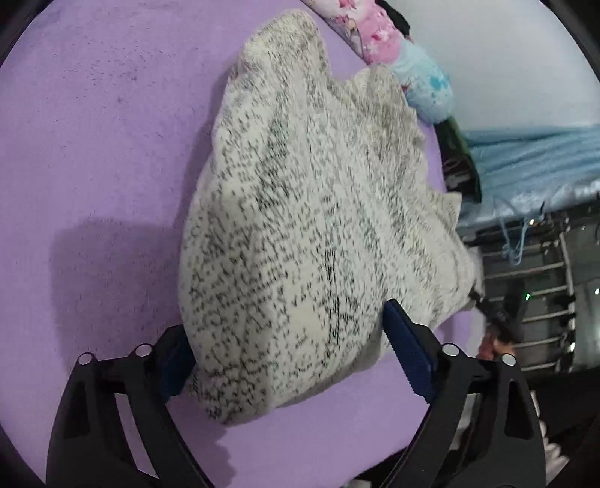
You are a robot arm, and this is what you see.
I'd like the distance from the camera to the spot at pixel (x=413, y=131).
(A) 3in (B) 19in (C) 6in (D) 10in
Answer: (D) 10in
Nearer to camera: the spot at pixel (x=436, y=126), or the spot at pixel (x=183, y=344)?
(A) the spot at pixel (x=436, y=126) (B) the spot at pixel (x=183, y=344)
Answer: (B) the spot at pixel (x=183, y=344)
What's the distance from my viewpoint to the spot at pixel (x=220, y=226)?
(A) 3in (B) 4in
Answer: (A) 3in
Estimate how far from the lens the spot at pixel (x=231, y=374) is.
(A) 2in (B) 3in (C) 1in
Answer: (B) 3in
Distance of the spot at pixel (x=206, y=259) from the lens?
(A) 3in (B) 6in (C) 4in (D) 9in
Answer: (A) 3in
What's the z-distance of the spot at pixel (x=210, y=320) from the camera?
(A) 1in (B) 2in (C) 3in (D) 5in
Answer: (C) 3in
